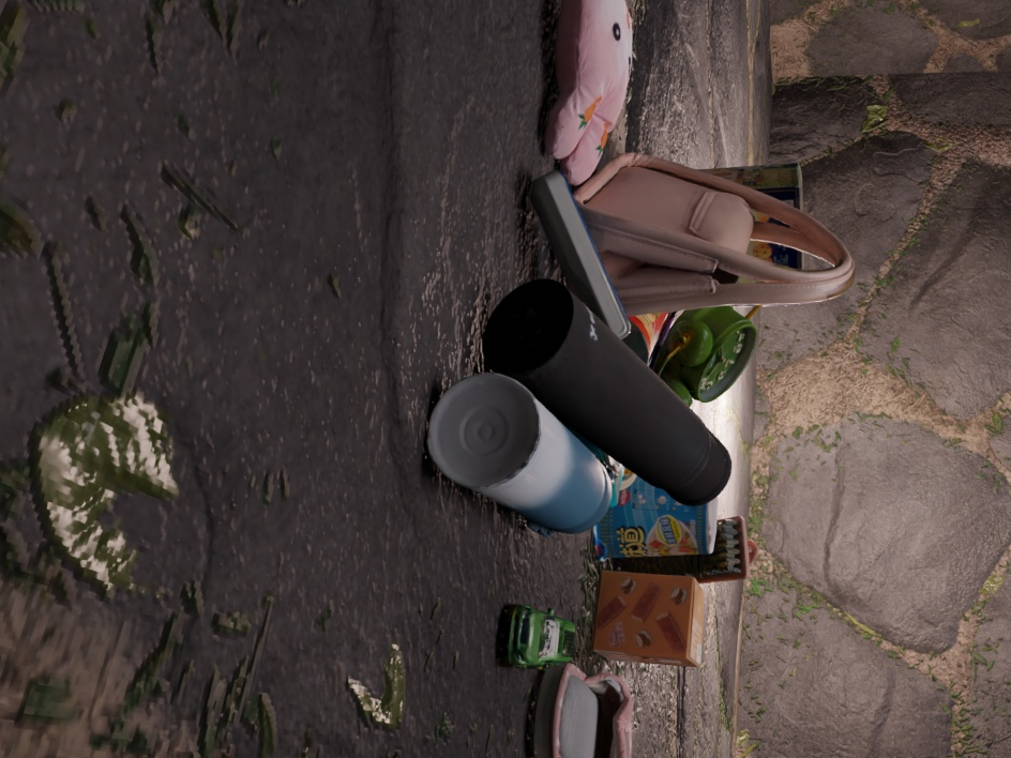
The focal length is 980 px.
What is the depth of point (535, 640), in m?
0.673
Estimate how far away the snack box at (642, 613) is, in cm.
96.3
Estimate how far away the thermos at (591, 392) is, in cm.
69.3
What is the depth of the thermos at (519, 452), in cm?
62.3
